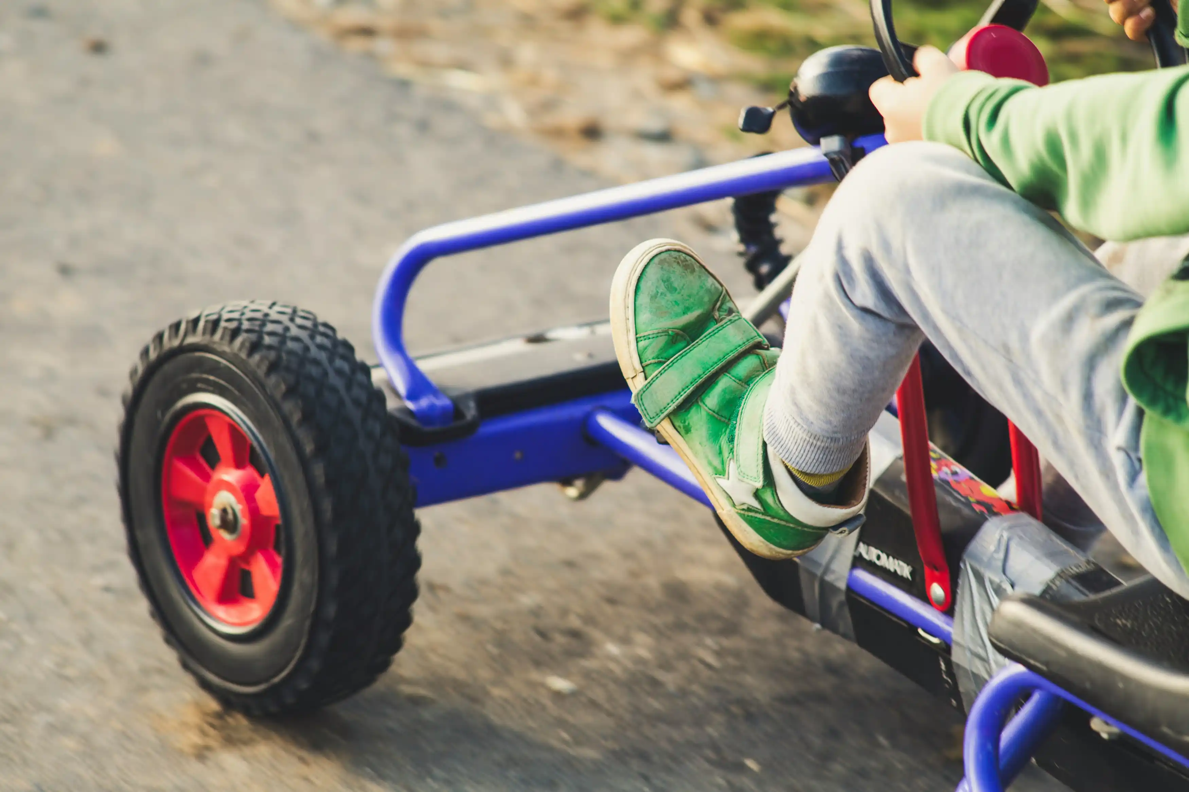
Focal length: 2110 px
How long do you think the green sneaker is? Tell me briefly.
I'd put the green sneaker at 19.1 cm.
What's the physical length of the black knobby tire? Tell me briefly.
Roughly 24.1 cm.
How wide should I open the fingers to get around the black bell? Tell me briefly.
I'd say 6.2 cm.
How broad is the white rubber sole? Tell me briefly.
Something like 7.7 cm.
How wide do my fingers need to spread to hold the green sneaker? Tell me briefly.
Best guess: 7.8 cm.
